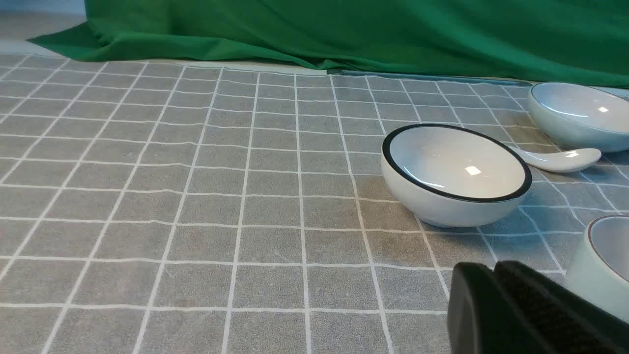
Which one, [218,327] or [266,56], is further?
[266,56]

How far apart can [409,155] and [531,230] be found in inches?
4.55

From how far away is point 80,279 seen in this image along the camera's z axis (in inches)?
11.01

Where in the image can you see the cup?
[604, 260]

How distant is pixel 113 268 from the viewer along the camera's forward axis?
289 millimetres

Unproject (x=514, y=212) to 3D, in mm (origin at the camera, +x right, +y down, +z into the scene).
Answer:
(171, 25, 382)

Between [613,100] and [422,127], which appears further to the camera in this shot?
[613,100]

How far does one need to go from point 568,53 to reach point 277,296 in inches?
23.25

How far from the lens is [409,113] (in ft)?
1.723

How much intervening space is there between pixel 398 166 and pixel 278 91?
259mm

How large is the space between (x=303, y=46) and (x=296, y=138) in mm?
214

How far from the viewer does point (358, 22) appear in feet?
1.966

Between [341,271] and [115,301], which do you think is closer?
[115,301]

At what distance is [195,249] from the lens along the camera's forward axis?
310mm

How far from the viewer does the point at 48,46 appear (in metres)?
0.577

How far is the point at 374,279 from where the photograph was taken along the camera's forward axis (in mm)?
303

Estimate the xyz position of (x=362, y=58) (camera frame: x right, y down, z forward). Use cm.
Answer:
(6.5, -17.2, 61.6)

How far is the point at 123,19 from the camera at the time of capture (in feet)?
1.893
